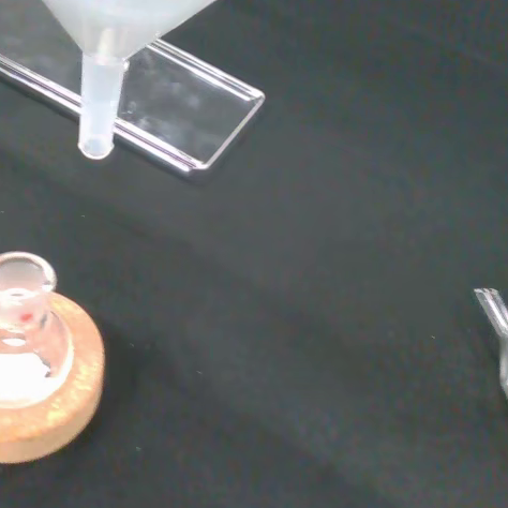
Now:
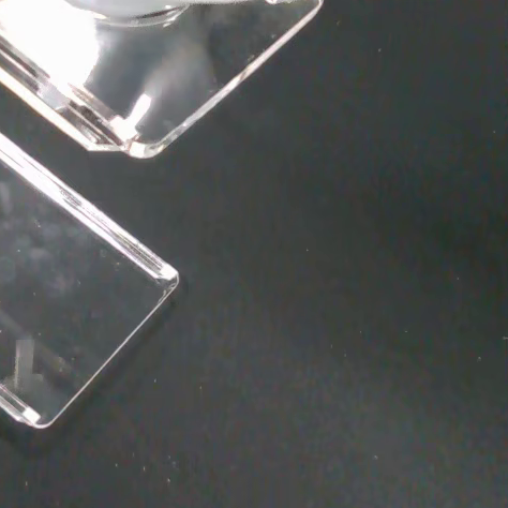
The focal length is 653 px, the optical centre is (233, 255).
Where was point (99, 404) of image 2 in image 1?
[231, 160]
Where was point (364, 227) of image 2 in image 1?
[379, 67]
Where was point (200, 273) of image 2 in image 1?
[276, 95]
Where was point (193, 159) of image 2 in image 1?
[256, 35]
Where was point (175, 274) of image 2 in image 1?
[261, 94]
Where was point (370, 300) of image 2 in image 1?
[391, 106]
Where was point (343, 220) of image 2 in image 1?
[364, 63]
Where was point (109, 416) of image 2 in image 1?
[239, 165]
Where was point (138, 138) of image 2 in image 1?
moved
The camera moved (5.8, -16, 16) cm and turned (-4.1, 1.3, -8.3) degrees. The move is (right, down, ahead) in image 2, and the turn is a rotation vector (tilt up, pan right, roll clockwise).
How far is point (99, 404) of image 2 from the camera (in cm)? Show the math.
In image 1: (231, 160)
Lens distortion: small
Without the rotation = (231, 160) rotated by (4.1, -1.3, 8.3) degrees = (233, 111)
Disparity in y = 111 - 404 = -293 px
Pixels from centre = 111 - 255 = -144 px
Depth = (focal length * move down - pixels from centre * move ahead) / disparity = (653 * (-16) - (-144) * 16) / (-293) = (-10448 - (-2304)) / (-293) = -8144 / (-293) = 27.8 cm
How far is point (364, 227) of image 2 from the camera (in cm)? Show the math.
In image 1: (379, 67)
Lens distortion: small
Without the rotation = (379, 67) rotated by (4.1, -1.3, 8.3) degrees = (396, 39)
Disparity in y = 39 - 227 = -188 px
Pixels from centre = 39 - 255 = -216 px
Depth = (focal length * move down - pixels from centre * move ahead) / disparity = (653 * (-16) - (-216) * 16) / (-188) = (-10448 - (-3456)) / (-188) = -6992 / (-188) = 37.2 cm
